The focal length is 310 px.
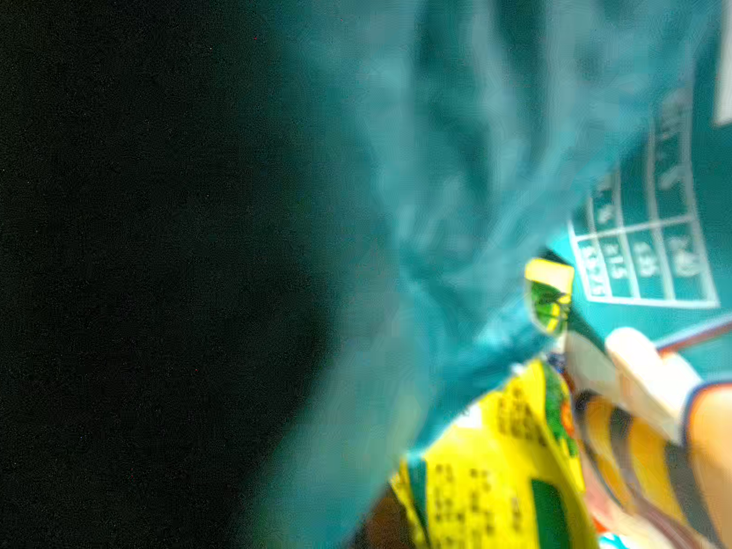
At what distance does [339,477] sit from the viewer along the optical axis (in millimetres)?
68

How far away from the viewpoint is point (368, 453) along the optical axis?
0.074m

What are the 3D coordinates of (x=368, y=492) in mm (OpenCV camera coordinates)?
(0, 47, 71)

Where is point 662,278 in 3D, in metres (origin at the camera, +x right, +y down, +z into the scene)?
(0.075, 0.001, 0.080)

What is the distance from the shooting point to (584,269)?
0.321 feet

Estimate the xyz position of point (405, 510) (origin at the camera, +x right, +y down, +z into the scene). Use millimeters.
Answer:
(10, 59, 84)

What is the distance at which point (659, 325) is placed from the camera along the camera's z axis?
82 millimetres

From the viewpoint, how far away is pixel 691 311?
7.6 cm

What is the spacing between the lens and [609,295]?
0.093m

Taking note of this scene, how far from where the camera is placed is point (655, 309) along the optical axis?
8.3 cm

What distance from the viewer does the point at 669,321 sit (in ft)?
0.264

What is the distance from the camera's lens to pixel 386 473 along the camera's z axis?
76mm
